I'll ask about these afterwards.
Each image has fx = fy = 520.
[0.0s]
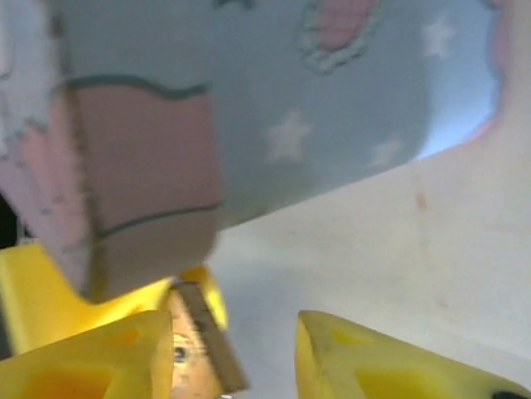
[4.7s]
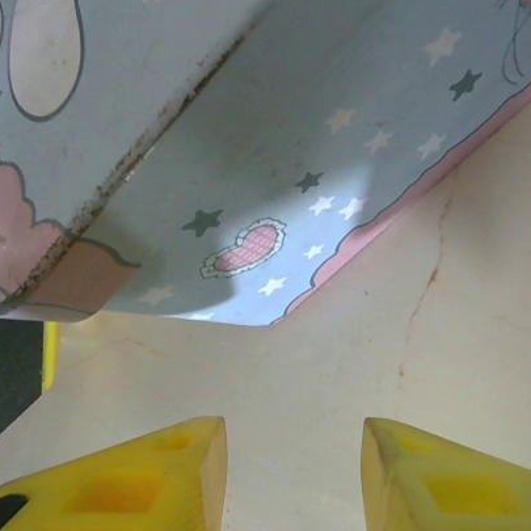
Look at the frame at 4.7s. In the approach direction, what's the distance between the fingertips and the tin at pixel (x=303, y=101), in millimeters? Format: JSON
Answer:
{"estimate_mm": 7}
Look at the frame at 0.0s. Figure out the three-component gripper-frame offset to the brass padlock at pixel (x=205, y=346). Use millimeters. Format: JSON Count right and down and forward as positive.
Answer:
{"right_mm": -6, "down_mm": 11, "forward_mm": 7}
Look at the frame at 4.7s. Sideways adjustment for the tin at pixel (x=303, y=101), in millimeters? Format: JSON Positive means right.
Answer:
{"right_mm": 1}
